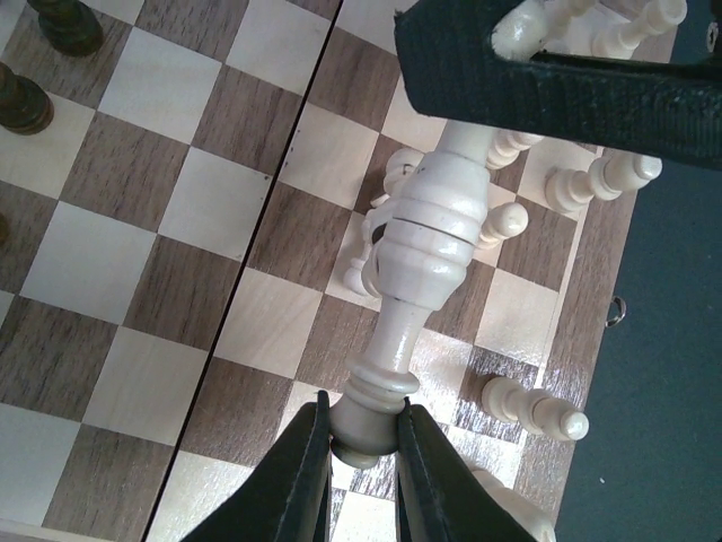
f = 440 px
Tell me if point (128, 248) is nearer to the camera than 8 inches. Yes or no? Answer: yes
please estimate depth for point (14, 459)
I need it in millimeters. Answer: 127 millimeters.
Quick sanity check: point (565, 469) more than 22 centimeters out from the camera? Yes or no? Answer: no
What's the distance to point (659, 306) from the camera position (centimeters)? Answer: 21.7 centimeters from the camera.
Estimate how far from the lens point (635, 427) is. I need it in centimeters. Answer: About 21.0 centimeters from the camera.
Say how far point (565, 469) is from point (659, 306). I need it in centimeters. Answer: Somewhere around 10.1 centimeters.
